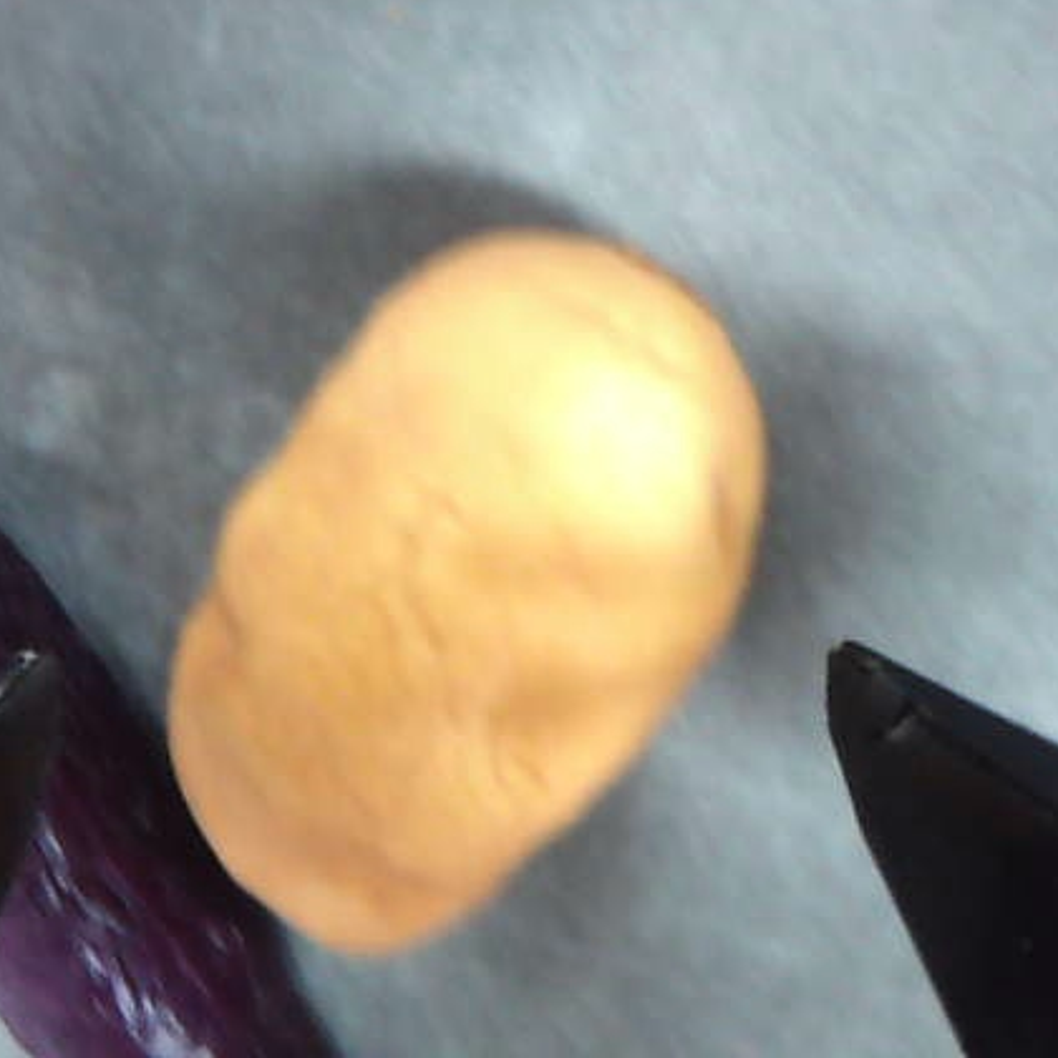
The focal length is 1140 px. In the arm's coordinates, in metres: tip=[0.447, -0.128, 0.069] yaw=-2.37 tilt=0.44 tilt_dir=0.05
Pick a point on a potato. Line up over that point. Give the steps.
Potato: pixel (487, 555)
Going straight down, the gripper lands at: (446, 686)
Offset right in the picture ≈ 0.005 m
Offset up in the picture ≈ 0.016 m
Picture right, in the arm's axes = (cos(yaw), sin(yaw)) = (cos(-2.37), sin(-2.37)) = (-0.717, -0.697)
Picture up, in the arm's axes = (-sin(yaw), cos(yaw)) = (0.697, -0.717)
Move = offset right · picture right + offset up · picture up = 0.005 · (-0.717, -0.697) + 0.016 · (0.697, -0.717) = (0.008, -0.015) m
New position = tip + move = (0.447, -0.128) + (0.008, -0.015) = (0.455, -0.143) m
Length of the move = √(0.008² + (-0.015)²) = 0.017 m
Already lined up (within 0.02 m)? 0.017 < 0.02, so yes
